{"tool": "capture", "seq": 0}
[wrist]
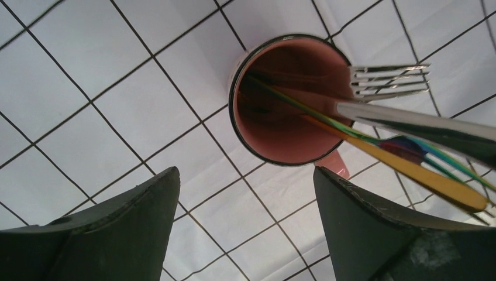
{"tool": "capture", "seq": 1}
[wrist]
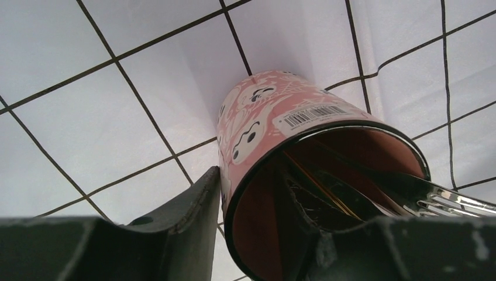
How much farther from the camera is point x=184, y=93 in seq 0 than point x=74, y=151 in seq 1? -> 8 cm
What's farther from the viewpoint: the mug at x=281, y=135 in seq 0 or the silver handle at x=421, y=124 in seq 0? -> the mug
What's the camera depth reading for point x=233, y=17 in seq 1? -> 17 cm
